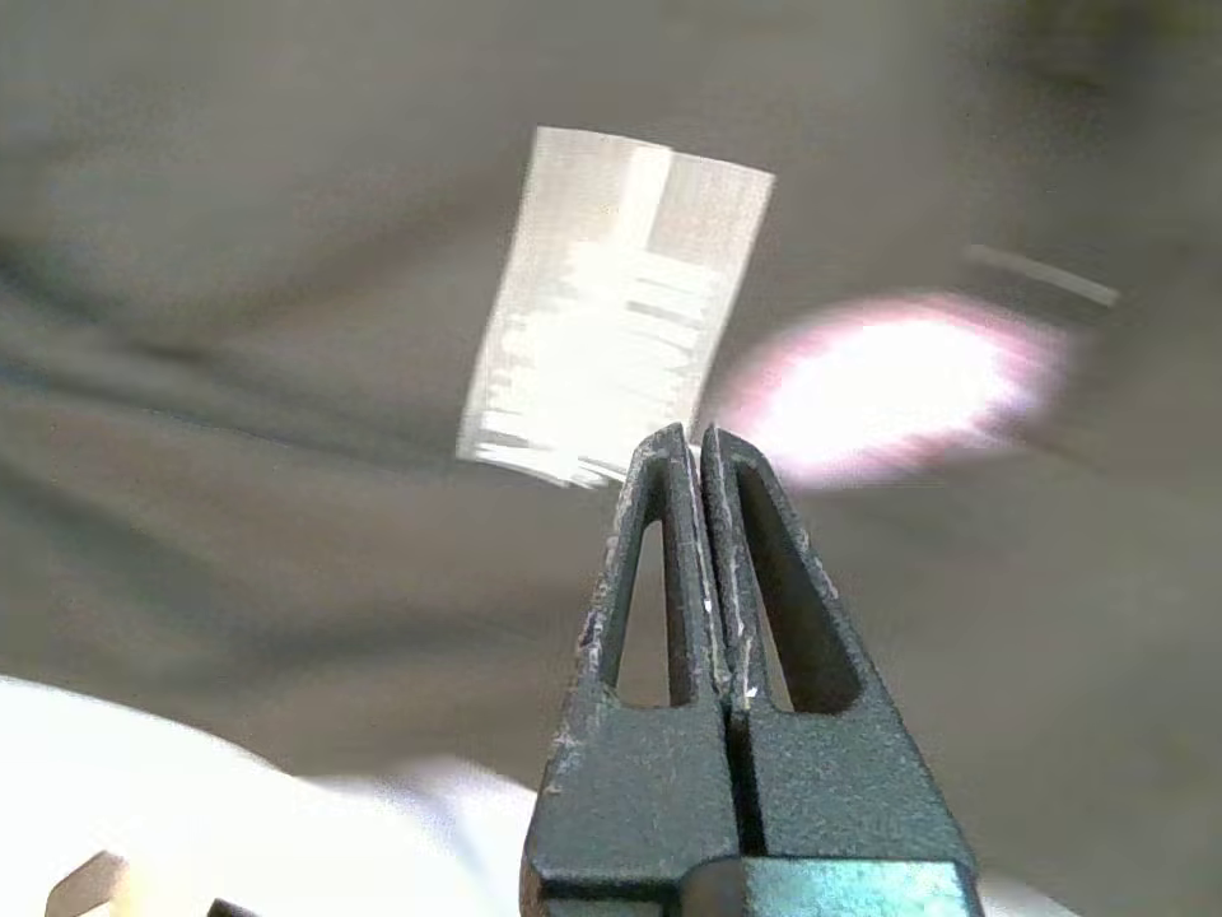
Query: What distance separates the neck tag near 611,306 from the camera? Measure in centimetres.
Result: 20.6 centimetres
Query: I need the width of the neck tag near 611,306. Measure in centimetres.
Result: 5.8 centimetres
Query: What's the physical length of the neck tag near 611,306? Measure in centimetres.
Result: 8.6 centimetres
